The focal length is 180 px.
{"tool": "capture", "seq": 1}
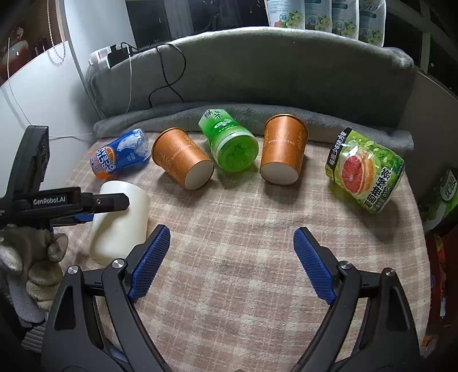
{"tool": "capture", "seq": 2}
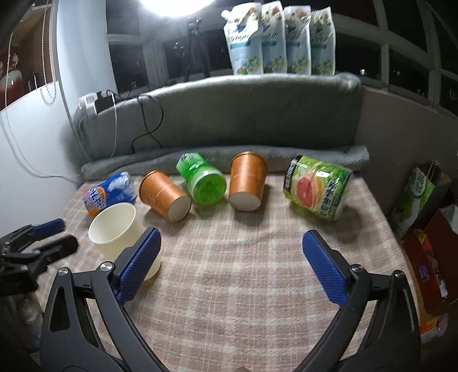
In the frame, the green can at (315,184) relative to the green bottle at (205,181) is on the right.
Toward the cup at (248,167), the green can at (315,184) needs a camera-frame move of 9 centimetres to the left, 3 centimetres up and 6 centimetres forward.
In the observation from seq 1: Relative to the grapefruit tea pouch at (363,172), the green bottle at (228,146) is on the left in the image.
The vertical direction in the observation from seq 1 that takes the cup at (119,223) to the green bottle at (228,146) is up.
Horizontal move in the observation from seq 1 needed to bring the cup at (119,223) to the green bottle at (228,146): right.
